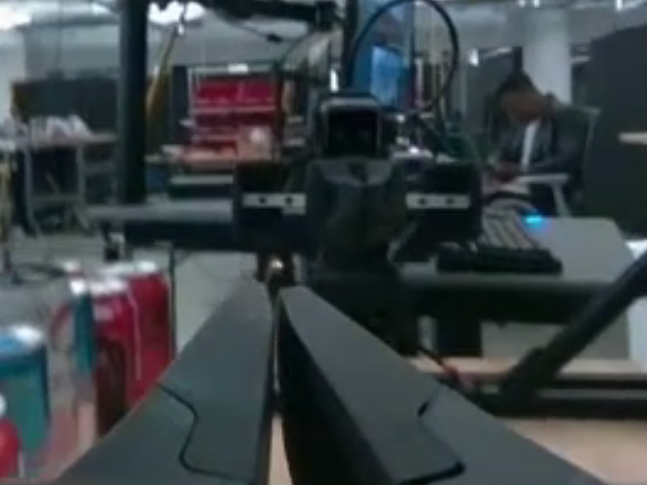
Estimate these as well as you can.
Taking depth into account, the surface at (496, 28) and the surface at (618, 8) are 0.69 meters apart.
The surface at (131, 91) is at a depth of 1.24 meters.
The estimated distance from the surface at (633, 96) to the surface at (131, 238) is 3.91 meters.
As for the surface at (297, 432) and the surface at (131, 238), the farther away is the surface at (131, 238).
